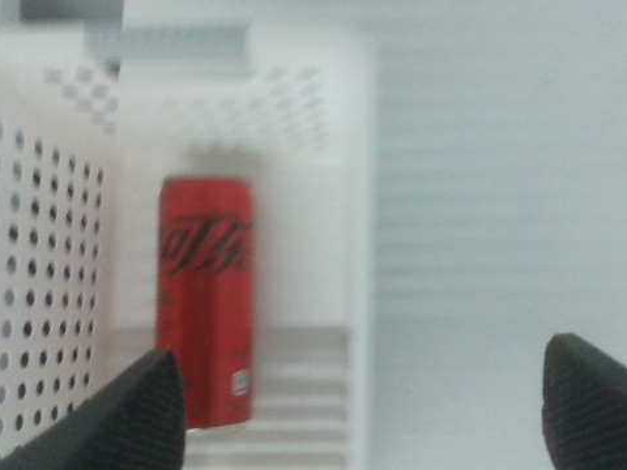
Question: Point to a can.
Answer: (205, 307)

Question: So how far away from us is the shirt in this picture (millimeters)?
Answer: no shirt visible

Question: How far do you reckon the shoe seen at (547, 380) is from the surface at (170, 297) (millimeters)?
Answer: not in this picture

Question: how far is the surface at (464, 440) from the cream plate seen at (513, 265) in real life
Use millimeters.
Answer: no cream plate visible

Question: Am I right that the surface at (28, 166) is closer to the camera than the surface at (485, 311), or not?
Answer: yes

